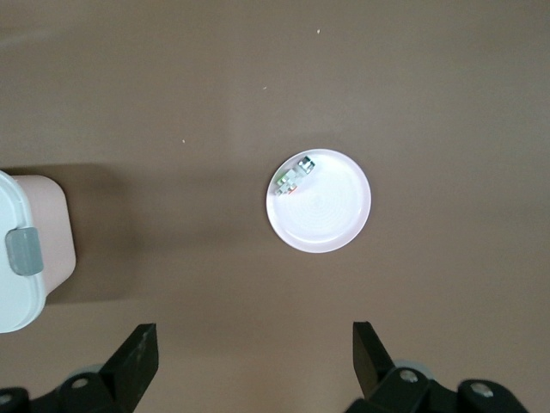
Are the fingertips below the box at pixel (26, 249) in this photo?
yes
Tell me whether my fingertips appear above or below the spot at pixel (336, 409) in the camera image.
above
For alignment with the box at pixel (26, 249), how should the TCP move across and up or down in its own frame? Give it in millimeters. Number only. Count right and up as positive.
-326, -30
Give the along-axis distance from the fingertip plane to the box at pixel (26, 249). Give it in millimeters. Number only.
283
